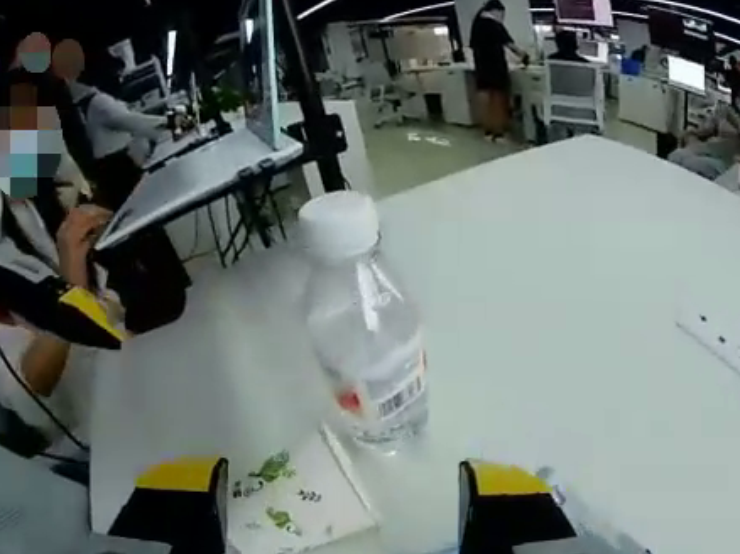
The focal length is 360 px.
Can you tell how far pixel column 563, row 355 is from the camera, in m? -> 0.268 m.
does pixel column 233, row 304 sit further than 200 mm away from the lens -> Yep.
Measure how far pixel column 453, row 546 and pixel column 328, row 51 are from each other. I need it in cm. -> 585.5 cm.
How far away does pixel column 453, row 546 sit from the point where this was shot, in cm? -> 16.5 cm.
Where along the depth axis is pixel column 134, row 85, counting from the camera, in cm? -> 323.7 cm.
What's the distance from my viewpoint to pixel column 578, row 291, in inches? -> 12.9 in.
